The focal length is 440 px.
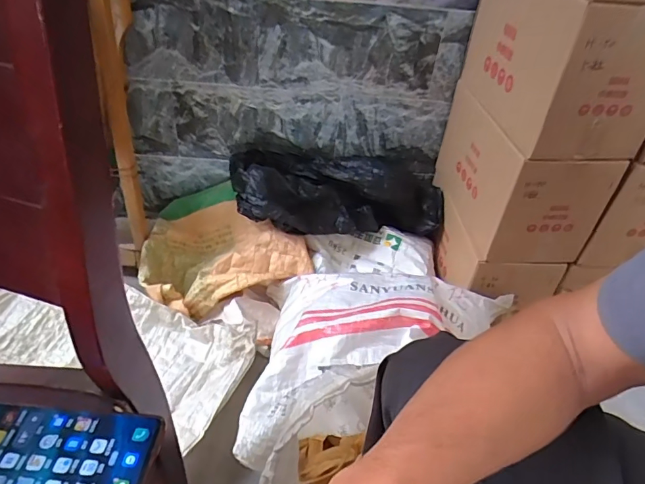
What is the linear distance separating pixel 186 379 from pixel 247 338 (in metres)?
0.15

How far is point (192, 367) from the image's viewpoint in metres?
0.89

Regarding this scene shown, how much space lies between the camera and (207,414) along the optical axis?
0.75m

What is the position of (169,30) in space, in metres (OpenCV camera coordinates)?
(-0.316, -0.436, 0.912)

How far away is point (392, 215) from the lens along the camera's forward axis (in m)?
1.11

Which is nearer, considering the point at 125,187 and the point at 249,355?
the point at 249,355

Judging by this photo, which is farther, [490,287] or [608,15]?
[490,287]

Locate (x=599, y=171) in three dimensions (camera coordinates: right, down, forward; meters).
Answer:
(0.499, -0.126, 0.797)

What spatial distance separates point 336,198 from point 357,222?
0.08m

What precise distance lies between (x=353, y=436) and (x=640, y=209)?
69.1cm

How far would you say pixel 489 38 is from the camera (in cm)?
89.8

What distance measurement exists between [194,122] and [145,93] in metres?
0.12

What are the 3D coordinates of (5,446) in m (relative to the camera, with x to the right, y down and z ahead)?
(-0.250, 0.161, 0.349)

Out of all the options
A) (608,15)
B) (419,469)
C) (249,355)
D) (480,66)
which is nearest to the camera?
(419,469)

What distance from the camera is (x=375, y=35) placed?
100.5 cm

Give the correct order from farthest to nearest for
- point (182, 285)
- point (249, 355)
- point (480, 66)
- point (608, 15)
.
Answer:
point (182, 285)
point (480, 66)
point (249, 355)
point (608, 15)

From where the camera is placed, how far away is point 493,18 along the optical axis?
0.86m

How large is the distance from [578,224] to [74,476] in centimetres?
89.0

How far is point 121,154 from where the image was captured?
3.060 feet

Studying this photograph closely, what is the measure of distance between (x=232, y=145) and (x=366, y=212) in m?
0.38

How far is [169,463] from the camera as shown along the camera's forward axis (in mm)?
601

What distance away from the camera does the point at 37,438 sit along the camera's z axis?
355mm

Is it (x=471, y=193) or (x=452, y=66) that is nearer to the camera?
(x=471, y=193)
